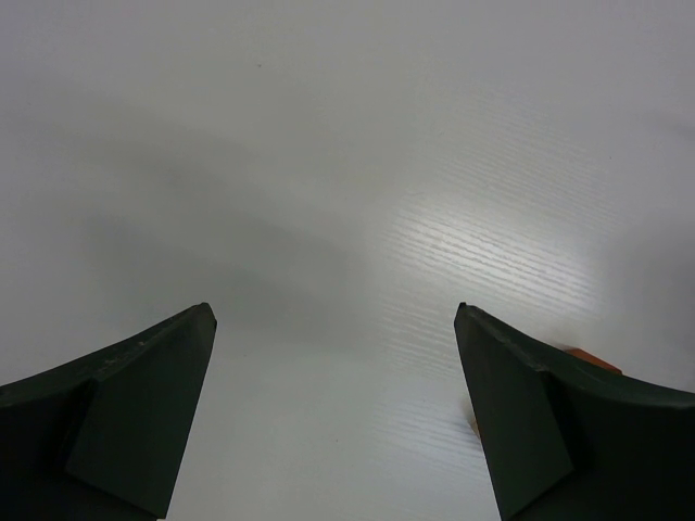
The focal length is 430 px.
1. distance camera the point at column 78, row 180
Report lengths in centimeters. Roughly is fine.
Approximately 26 cm.
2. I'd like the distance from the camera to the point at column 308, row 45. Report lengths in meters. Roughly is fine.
Approximately 0.26 m.
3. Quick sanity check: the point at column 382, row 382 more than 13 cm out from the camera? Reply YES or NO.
YES.
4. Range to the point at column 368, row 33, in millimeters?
Approximately 258 mm.
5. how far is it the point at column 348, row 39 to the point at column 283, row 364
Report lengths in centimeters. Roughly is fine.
Approximately 21 cm.
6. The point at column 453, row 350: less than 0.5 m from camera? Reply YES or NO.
YES.
